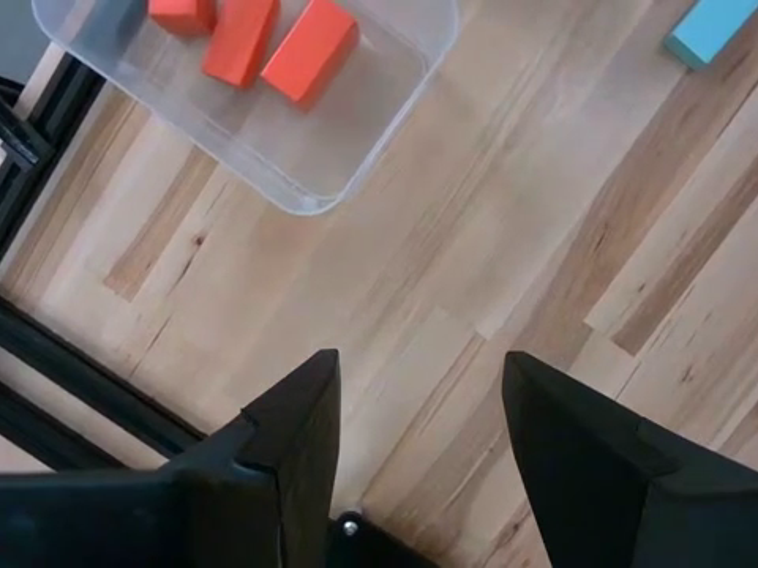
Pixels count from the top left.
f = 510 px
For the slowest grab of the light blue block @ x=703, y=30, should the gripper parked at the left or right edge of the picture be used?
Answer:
Left.
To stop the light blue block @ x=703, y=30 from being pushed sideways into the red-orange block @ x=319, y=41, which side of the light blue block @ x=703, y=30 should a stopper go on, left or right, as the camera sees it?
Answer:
Left.
